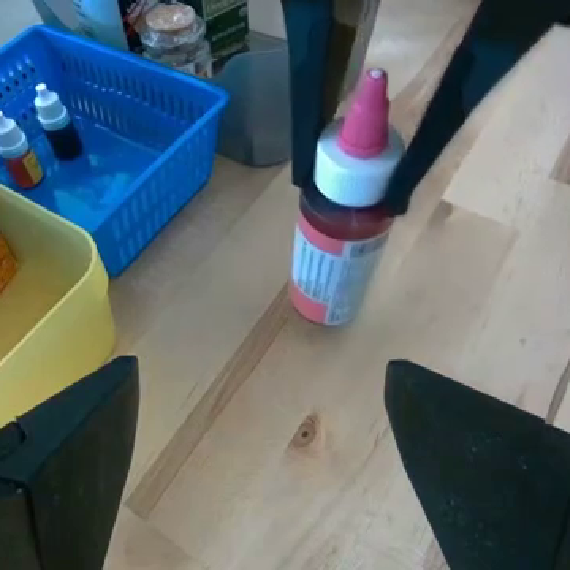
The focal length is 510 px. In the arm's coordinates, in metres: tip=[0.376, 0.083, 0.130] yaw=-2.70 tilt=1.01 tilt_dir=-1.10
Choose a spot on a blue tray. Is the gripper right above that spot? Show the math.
Blue tray: pixel (146, 110)
Going straight down, the gripper lands at: (258, 521)
Error right in the picture ≈ -0.057 m
Error up in the picture ≈ 0.221 m
Picture right, in the arm's axes = (cos(yaw), sin(yaw)) = (cos(-2.70), sin(-2.70)) = (-0.904, -0.427)
Picture up, in the arm's axes = (-sin(yaw), cos(yaw)) = (0.427, -0.904)
Move = error right · picture right + error up · picture up = -0.057 · (-0.904, -0.427) + 0.221 · (0.427, -0.904) = (0.146, -0.175) m
New position = tip + move = (0.376, 0.083) + (0.146, -0.175) = (0.522, -0.092) m
Length of the move = √(0.146² + (-0.175)²) = 0.228 m
Lined up (within 0.02 m)? 0.228 ≥ 0.02, so no
